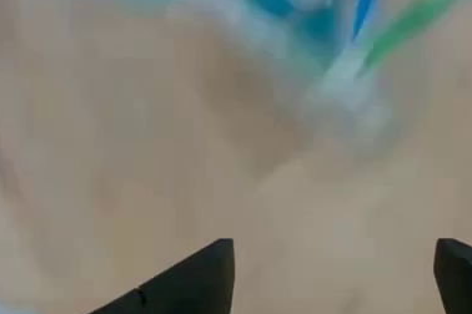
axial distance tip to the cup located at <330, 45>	19.4cm
